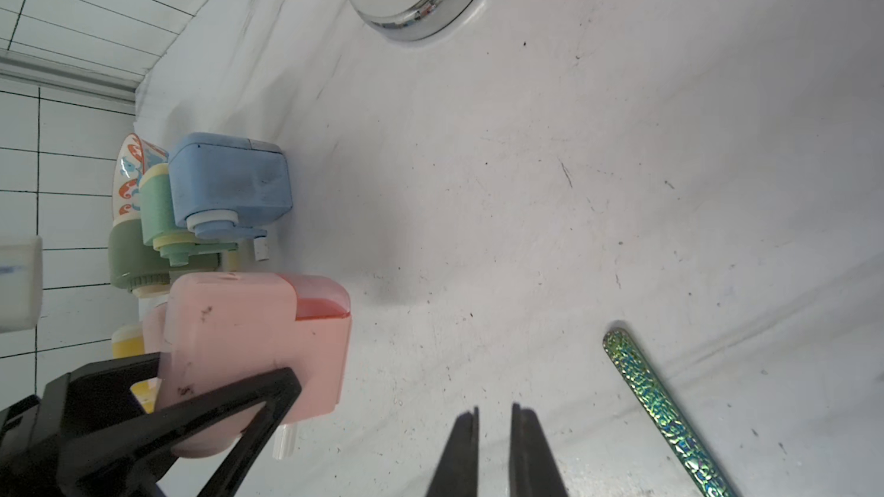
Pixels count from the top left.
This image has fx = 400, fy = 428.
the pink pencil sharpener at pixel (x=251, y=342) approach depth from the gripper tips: 3.2 inches.
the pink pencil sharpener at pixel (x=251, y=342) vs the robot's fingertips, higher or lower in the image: Higher.
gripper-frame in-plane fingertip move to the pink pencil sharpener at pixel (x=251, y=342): 4.7 inches to the left, 2.1 inches down.
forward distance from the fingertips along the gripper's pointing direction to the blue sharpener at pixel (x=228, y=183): 9.3 inches.
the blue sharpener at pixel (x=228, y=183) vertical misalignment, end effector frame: 1.7 inches down.
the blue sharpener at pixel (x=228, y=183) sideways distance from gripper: 8.7 inches to the left.
